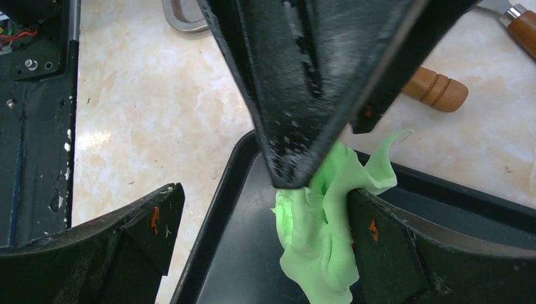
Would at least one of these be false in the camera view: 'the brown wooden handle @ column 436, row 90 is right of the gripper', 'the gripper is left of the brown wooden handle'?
No.
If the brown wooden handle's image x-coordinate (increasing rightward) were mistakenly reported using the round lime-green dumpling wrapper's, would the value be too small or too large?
Too small.
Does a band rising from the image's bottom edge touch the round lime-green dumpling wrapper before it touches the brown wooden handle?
Yes.
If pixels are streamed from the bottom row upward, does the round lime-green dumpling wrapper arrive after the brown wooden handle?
No.
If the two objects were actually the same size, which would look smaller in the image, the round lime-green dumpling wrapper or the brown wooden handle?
The brown wooden handle.
